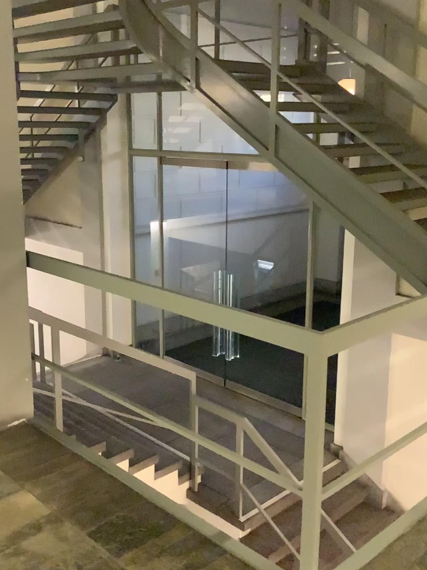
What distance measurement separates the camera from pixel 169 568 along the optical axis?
2305 millimetres

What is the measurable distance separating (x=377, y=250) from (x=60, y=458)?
2421 millimetres

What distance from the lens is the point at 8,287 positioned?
3178 millimetres

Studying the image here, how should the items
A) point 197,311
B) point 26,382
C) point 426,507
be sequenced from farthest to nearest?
point 26,382
point 426,507
point 197,311

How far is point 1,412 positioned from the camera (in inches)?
130

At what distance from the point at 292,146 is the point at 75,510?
2.93 meters

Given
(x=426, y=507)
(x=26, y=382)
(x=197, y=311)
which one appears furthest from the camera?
(x=26, y=382)

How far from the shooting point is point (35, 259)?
10.5ft

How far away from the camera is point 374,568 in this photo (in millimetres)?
2336

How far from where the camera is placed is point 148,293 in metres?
2.63

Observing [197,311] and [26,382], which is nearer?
[197,311]

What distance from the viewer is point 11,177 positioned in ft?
10.1

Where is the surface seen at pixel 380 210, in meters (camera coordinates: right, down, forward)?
(1.10, -0.49, 4.25)

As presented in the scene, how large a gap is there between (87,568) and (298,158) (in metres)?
3.10

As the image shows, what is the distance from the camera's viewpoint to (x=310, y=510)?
2.16m

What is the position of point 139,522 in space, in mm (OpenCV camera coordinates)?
(-289, 922, 2548)

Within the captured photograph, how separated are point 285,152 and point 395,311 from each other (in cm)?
257

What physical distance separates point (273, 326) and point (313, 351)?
158 millimetres

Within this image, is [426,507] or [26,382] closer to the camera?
[426,507]

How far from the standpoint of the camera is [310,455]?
2.12 meters

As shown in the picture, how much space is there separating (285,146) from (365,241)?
91 cm

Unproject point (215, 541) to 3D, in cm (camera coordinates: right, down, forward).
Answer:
(1, 95, 244)
